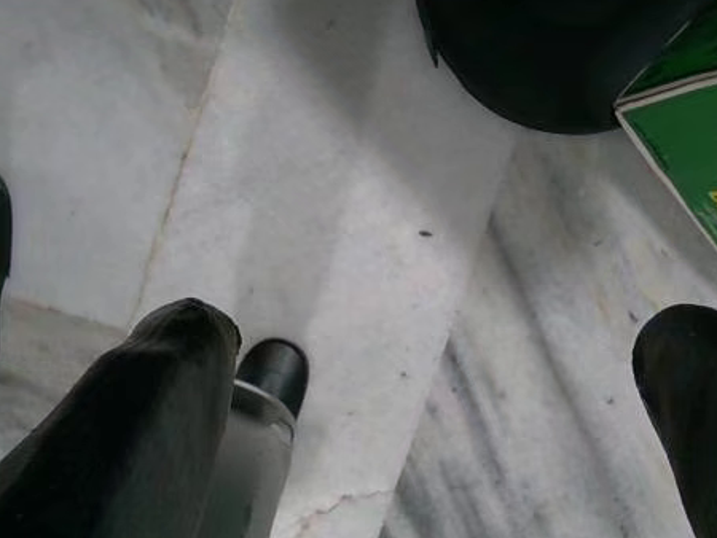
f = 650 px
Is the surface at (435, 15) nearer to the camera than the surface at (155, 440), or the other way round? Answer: the surface at (155, 440)
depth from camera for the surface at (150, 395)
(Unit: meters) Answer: about 0.070 m
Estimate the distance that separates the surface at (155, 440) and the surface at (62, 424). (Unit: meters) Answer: about 0.009 m
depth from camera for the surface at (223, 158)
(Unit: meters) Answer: about 0.603 m
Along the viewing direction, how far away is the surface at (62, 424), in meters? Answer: about 0.064 m
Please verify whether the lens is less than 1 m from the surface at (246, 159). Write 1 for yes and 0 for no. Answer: 1
